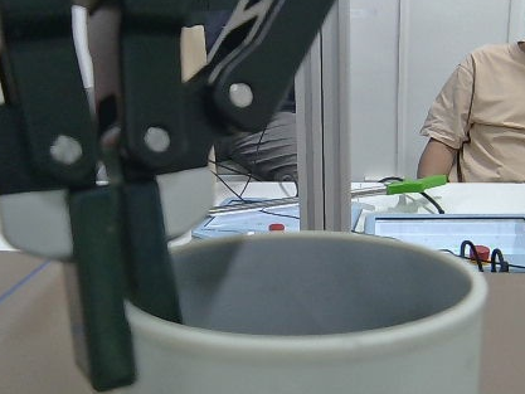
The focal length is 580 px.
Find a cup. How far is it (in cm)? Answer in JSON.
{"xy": [316, 373], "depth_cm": 9.8}
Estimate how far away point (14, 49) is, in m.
0.102
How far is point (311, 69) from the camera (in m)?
0.656
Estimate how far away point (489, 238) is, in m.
0.986
